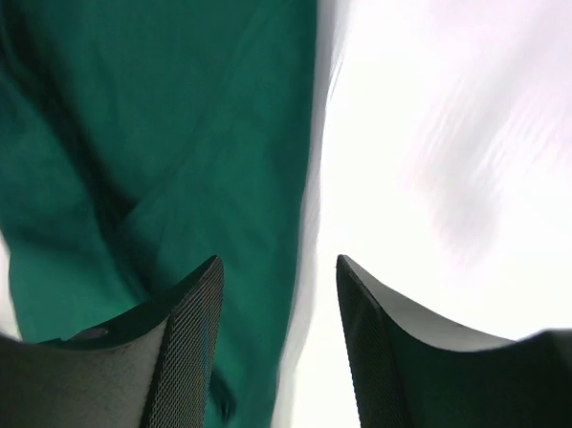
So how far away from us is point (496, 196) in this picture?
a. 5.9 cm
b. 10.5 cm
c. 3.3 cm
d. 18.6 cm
d. 18.6 cm
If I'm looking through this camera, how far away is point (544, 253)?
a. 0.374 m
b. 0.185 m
b. 0.185 m
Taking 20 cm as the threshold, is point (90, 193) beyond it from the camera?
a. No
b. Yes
b. Yes
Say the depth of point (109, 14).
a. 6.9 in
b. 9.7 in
b. 9.7 in
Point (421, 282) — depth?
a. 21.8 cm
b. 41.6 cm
a. 21.8 cm
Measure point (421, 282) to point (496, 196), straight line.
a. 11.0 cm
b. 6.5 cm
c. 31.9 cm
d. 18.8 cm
b. 6.5 cm
